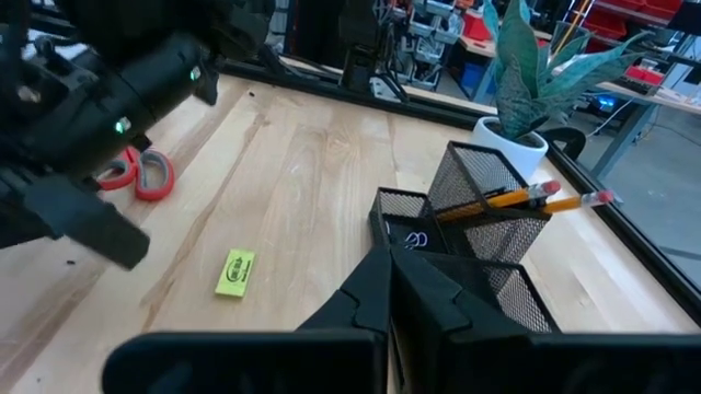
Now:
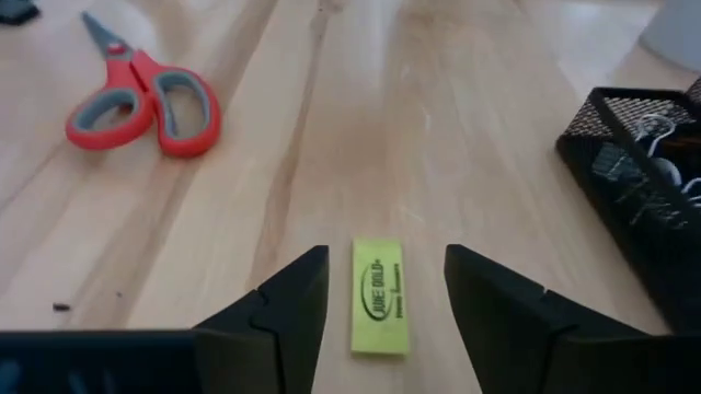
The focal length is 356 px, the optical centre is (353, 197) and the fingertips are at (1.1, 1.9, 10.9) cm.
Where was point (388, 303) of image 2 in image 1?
[239, 275]
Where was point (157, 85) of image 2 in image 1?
[139, 160]
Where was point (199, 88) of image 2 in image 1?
[164, 163]
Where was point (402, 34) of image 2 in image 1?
[302, 144]
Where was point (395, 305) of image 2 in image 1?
[243, 276]
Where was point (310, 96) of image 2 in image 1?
[232, 175]
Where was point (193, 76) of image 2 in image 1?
[161, 156]
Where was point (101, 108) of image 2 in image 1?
[105, 169]
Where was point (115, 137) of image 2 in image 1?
[112, 184]
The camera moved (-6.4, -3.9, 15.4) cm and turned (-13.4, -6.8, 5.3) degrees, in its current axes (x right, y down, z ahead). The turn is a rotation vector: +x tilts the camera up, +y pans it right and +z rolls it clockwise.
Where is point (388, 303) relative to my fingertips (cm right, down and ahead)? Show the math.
Same point in image 1: (239, 275)
Lens distortion: small
Without the rotation = (239, 275) rotated by (13.4, 6.8, -5.3) degrees = (290, 197)
Disparity in y = 197 - 303 = -106 px
Pixels from centre = 197 - 197 = 0 px
Depth = (focal length * move down - pixels from centre * move ahead) / disparity = (356 * (-3.9) - 0 * 15.4) / (-106) = (-1388.4 - 0) / (-106) = -1388.4 / (-106) = 13.1 cm
Right of the camera = (x - centre x) * depth / focal length = (388 - 353) * 13.1 / 356 = 1.3 cm
Down from the camera = (y - centre y) * depth / focal length = (303 - 197) * 13.1 / 356 = 3.9 cm
Offset = (right, down, depth) - fingertips = (1.3, 3.9, 13.1) - (1.1, 1.9, 10.9) = (0.2, 2.0, 2.2) cm
Is that point where the fingertips would close? no
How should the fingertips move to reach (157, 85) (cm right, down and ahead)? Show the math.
Same point in image 1: (139, 160)
Lens distortion: small, but there's too little parallax to triangulate reliably
Depth by eye ≈ 20.0 cm
Right of the camera = (x - centre x) * depth / focal length = (157 - 353) * 20.0 / 356 = -11.0 cm
Down from the camera = (y - centre y) * depth / focal length = (85 - 197) * 20.0 / 356 = -6.3 cm
Offset = (right, down, depth) - fingertips = (-11.0, -6.3, 20.0) - (1.1, 1.9, 10.9) = (-12.1, -8.2, 9.1) cm
Is that point where the fingertips would close? no
